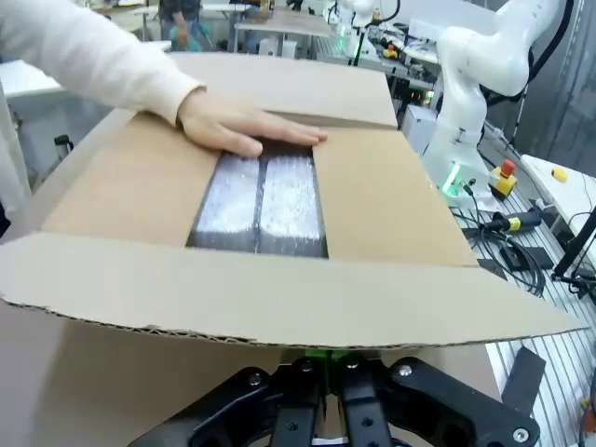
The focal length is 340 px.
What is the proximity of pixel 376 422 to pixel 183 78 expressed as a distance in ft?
1.261

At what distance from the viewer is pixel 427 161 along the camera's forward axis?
77.5 centimetres

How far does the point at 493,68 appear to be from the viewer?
53.1 centimetres

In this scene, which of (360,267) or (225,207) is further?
(225,207)

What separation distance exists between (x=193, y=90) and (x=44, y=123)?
310.7 cm

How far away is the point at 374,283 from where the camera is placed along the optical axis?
0.195 metres

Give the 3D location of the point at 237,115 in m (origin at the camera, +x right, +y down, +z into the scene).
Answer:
(-0.063, -0.123, 0.355)

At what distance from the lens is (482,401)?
0.079m

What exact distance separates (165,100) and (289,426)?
361 millimetres

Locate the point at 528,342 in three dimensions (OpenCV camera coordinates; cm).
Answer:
(41.7, 20.5, 47.9)

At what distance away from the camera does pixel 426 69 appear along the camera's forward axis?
204.8 centimetres

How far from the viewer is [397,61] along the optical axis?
6.483 ft

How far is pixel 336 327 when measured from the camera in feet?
0.489

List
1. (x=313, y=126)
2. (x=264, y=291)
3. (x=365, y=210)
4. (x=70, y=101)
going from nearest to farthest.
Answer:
(x=264, y=291) → (x=365, y=210) → (x=313, y=126) → (x=70, y=101)

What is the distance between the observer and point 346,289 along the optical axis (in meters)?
0.185

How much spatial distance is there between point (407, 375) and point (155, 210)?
231 millimetres

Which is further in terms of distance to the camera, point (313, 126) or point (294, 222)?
point (313, 126)

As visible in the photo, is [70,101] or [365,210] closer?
[365,210]

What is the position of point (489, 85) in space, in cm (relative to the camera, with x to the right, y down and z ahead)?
(40.0, -29.3, 57.3)

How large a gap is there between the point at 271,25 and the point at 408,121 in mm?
1026

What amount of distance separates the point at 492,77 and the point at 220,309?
670mm

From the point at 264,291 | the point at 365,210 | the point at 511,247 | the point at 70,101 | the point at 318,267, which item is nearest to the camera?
the point at 264,291

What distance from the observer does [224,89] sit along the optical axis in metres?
0.418
